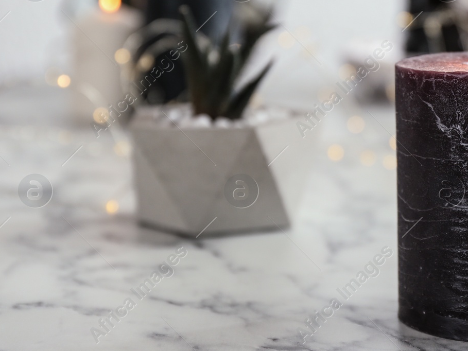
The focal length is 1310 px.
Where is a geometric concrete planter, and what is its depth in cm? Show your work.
Location: (217, 172)
Endpoints: (133, 167), (306, 175)
Size in the image = √((306 - 133)² + (175 - 167)²) = 173 px
Actual size ≈ 8.9 cm
Distance from the camera = focal length × actual size / size in the image = 1310 × 8.9 / 173 = 67.4 cm
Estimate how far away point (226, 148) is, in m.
0.663
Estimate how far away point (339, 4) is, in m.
1.228
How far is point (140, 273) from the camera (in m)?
0.631
